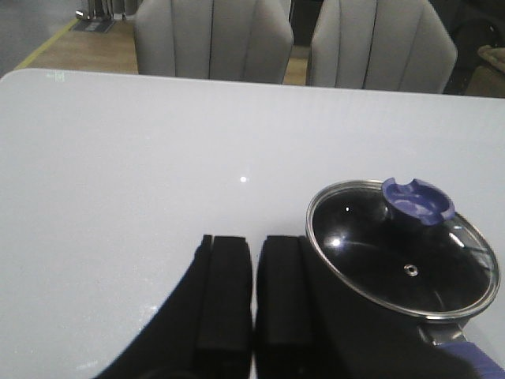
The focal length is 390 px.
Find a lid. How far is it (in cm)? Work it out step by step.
Location: (397, 242)
Opposite edges: (345, 182), (463, 316)
Span in the image = √((463 - 345)² + (316 - 182)²) = 179 px
True span ≈ 16.8 cm
Depth = focal length · true span / span in the image = 390 · 16.8 / 179 = 36.6 cm
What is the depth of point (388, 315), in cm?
30.4
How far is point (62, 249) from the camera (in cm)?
42.1
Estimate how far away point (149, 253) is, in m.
0.430
